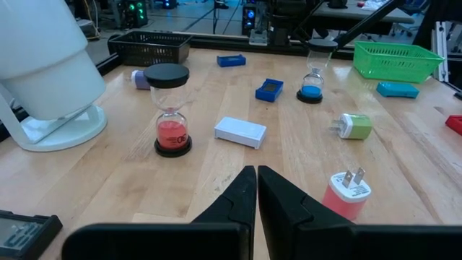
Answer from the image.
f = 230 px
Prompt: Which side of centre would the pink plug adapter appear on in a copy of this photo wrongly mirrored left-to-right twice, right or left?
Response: right

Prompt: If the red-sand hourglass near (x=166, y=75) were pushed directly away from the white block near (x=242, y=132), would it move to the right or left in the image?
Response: left

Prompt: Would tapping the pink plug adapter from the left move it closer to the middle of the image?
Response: no

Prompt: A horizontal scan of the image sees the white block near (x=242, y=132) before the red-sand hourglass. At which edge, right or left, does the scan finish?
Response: left

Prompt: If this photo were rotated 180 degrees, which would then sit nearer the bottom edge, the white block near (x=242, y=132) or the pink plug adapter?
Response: the white block

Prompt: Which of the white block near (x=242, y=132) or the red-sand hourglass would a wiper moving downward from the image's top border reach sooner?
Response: the red-sand hourglass

